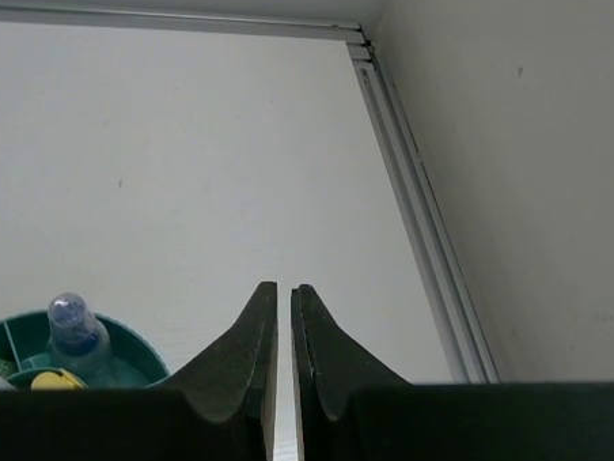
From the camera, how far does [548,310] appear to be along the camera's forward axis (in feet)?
1.498

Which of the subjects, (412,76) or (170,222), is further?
(412,76)

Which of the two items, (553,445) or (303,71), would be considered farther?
(303,71)

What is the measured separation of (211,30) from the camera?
64.2 cm

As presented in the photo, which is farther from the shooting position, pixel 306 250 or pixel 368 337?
pixel 306 250

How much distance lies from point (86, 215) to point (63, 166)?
0.058 meters

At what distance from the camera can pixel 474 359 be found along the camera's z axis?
1.659 feet

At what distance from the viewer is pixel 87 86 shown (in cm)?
53.6

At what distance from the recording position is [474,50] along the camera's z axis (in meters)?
0.533

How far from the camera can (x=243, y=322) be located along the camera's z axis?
0.369 feet

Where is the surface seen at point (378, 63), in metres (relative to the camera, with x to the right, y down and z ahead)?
(0.094, -0.221, 0.703)

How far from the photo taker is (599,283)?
0.405 metres

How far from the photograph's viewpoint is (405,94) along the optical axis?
0.669 meters

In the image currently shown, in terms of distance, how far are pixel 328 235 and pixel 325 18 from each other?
353 millimetres

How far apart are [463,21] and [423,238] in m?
0.229

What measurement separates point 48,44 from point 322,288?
0.389 meters

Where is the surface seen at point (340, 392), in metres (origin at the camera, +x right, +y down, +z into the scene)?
(0.005, 0.023, 0.076)

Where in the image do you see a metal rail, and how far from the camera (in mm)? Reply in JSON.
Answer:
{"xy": [406, 182], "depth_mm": 594}
